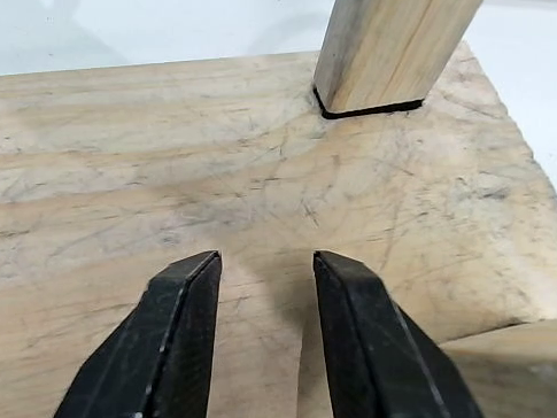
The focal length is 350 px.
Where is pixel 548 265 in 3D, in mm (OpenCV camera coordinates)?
(89, 19, 116)

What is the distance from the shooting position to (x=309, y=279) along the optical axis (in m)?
0.107

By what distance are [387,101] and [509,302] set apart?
0.082 m

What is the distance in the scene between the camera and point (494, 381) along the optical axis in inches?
2.83

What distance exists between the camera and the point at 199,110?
0.441ft

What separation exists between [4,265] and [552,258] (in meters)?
0.172

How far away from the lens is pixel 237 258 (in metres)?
0.108

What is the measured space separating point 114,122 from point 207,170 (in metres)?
0.039

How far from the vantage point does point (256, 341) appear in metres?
0.095

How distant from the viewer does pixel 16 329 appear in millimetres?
90

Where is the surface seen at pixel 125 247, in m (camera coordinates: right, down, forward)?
(-0.047, 0.012, 0.105)

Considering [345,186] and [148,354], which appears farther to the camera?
[345,186]

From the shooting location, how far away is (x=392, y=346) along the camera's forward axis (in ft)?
0.195

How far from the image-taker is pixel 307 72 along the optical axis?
149 mm

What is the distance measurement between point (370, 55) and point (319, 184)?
4.4cm

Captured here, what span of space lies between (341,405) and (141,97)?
0.124 metres

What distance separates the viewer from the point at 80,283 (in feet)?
0.322

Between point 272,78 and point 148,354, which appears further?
point 272,78

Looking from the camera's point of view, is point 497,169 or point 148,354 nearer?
point 148,354

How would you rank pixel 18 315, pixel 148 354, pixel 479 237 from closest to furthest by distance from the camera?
pixel 148 354, pixel 18 315, pixel 479 237

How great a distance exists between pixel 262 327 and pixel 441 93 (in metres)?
0.121

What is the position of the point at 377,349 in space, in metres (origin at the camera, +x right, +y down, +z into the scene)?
(0.017, 0.024, 0.058)

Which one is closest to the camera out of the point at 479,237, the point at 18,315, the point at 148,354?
the point at 148,354
